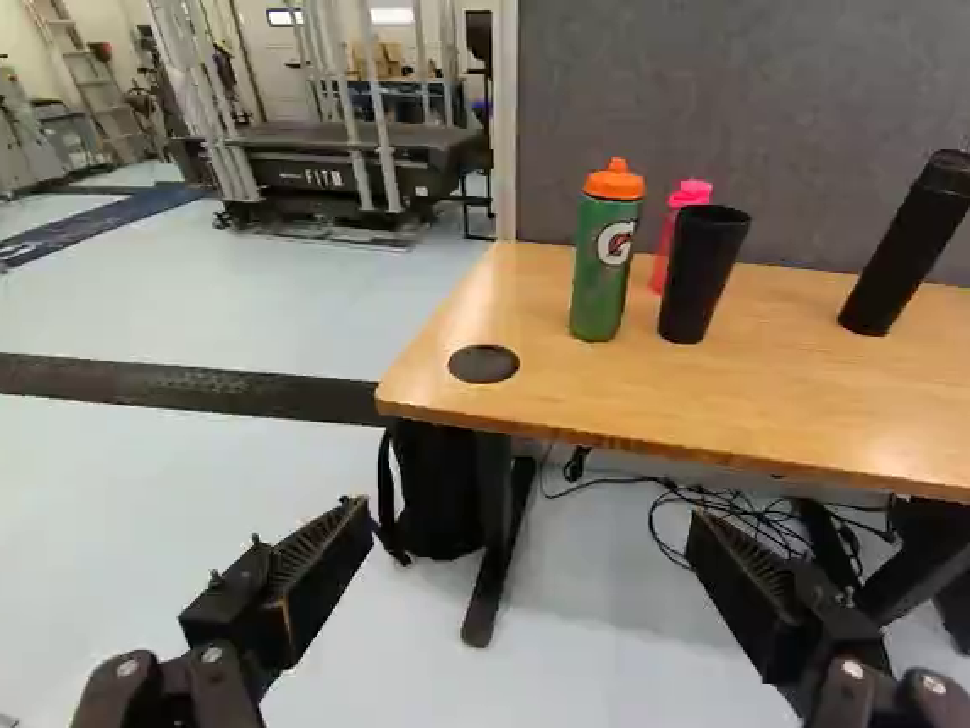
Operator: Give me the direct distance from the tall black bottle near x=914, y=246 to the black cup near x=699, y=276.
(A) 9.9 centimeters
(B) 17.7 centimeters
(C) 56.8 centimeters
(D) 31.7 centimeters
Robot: D
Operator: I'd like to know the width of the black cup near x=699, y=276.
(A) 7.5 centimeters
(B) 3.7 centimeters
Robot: A
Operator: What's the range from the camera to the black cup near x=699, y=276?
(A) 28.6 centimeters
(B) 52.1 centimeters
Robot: B
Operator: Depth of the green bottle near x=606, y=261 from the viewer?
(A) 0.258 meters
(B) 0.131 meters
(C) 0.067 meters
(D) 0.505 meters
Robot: D
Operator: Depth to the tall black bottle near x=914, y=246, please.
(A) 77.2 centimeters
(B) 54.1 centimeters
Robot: B
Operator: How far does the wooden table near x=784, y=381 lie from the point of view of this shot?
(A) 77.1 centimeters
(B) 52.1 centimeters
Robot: B
